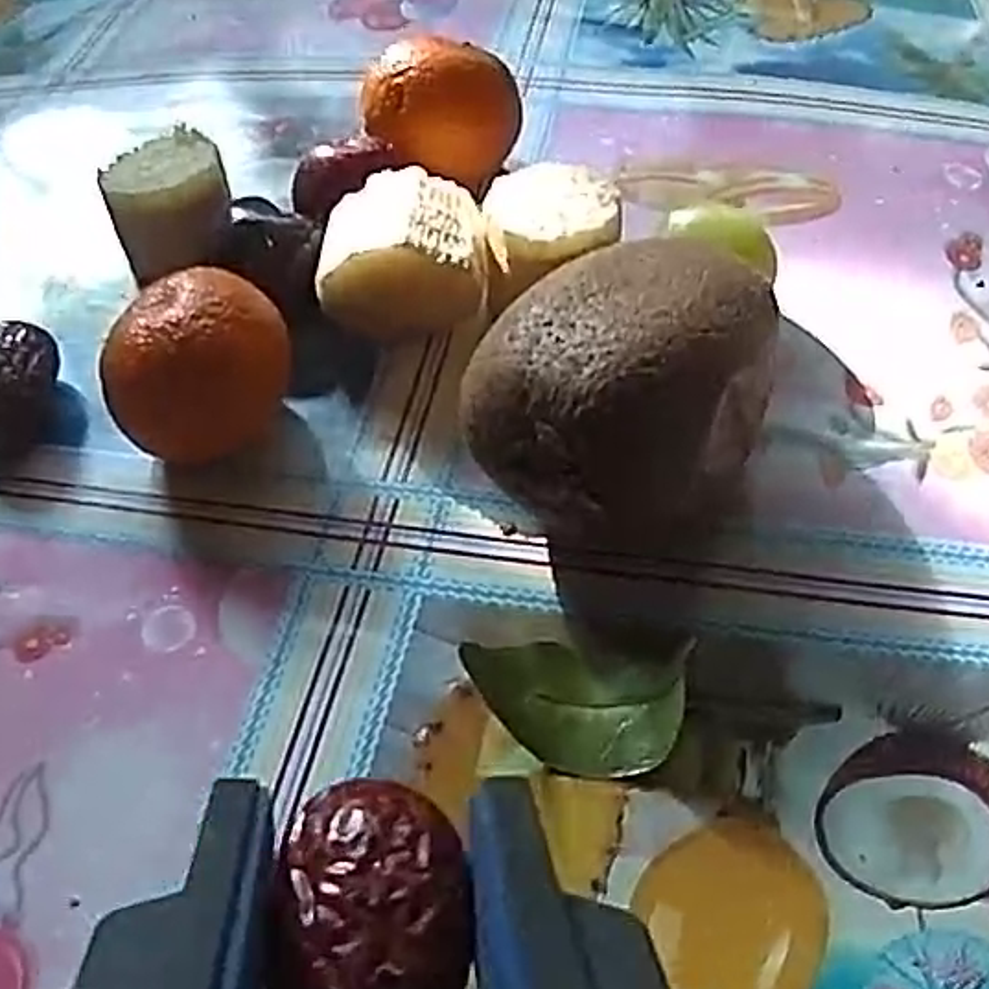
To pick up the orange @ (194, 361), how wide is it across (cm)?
3.4 centimetres or so.
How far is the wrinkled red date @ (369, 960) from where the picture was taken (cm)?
It's roughly 10.3 centimetres from the lens.
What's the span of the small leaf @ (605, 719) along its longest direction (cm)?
Approximately 3.0 centimetres.
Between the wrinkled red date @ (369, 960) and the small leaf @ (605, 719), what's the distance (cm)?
Approximately 7.8 centimetres.
